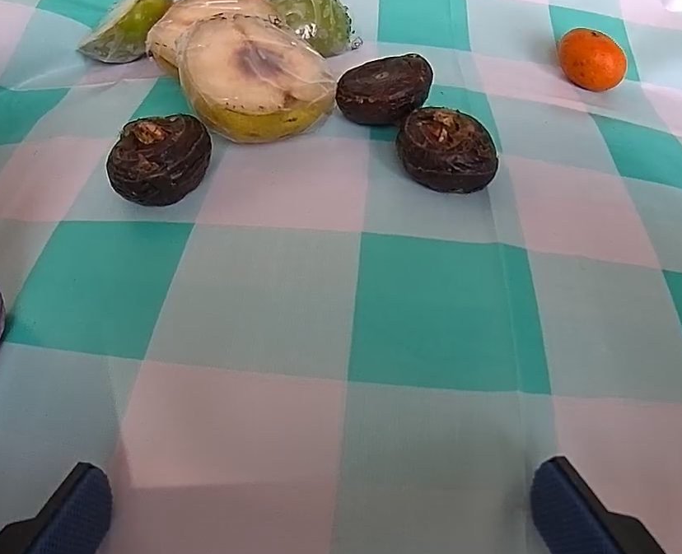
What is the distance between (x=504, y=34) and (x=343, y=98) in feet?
0.51

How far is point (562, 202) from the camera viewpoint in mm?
186

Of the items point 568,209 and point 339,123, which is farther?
point 339,123

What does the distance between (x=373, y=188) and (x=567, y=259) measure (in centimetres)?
7.5

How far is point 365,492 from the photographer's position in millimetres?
112

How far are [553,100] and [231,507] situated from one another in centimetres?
24.5

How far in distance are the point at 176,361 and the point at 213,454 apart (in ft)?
0.10

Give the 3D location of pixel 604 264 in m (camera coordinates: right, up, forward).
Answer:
(0.094, 0.006, 0.165)

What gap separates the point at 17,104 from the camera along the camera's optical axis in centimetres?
24.1

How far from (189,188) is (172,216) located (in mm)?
12

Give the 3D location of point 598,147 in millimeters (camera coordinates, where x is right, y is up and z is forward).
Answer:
(123, 64, 216)

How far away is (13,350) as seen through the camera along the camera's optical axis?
135mm

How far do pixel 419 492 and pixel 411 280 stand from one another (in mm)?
67

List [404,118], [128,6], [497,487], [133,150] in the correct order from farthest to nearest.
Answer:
[128,6] → [404,118] → [133,150] → [497,487]

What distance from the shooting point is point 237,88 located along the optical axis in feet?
0.58

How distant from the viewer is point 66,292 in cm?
15.1

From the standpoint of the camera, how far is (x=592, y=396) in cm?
13.0

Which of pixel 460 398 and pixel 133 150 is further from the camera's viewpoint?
pixel 133 150

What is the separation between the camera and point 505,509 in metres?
0.11

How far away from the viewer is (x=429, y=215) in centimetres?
17.7

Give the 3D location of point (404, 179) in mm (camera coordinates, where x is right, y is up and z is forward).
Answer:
(24, 37, 191)

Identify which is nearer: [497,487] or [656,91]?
[497,487]

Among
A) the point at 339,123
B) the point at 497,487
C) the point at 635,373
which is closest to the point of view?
the point at 497,487
